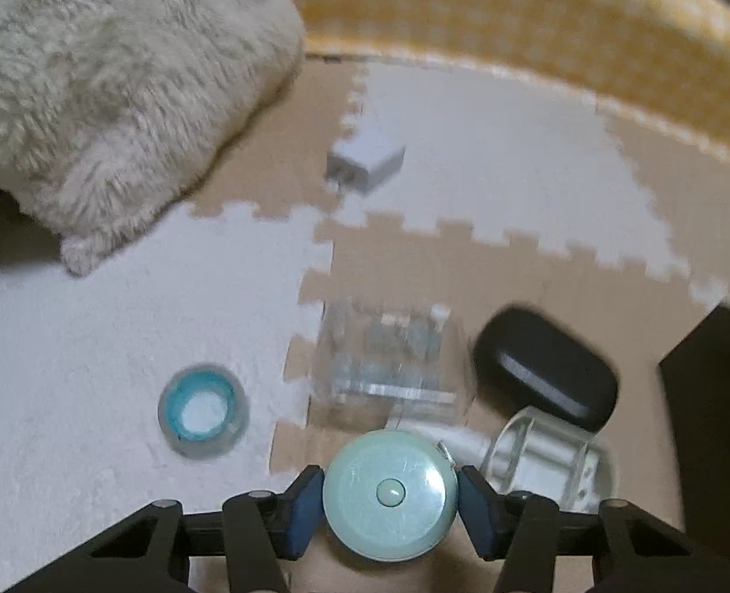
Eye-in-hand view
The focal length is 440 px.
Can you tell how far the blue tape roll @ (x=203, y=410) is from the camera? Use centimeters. 19.3 cm
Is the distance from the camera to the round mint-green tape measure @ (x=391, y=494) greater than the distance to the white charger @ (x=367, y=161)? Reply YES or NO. NO
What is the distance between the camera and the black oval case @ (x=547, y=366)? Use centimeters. 18.9 cm
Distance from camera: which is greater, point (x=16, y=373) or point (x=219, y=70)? Point (x=219, y=70)
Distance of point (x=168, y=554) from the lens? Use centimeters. 6.8 cm
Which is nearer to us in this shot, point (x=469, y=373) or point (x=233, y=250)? Point (x=469, y=373)
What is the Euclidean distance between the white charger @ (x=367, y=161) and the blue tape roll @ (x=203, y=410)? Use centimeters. 19.0 cm
